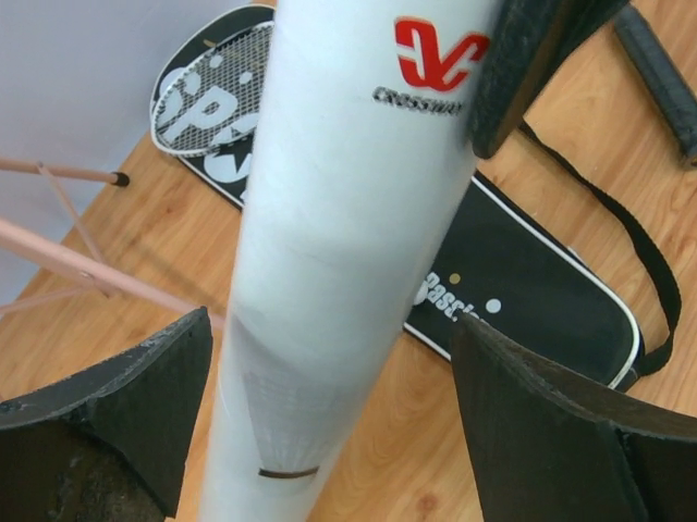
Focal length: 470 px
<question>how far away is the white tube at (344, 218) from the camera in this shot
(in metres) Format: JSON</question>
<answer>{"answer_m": 0.111}</answer>
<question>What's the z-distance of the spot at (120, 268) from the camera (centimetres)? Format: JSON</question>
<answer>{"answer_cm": 56.6}</answer>
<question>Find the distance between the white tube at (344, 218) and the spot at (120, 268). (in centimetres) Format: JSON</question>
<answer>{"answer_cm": 53.4}</answer>
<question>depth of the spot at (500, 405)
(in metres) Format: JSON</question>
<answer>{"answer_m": 0.107}</answer>
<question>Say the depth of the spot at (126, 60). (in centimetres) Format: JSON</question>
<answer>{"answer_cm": 63.6}</answer>
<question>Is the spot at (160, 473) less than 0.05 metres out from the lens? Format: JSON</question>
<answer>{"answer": false}</answer>
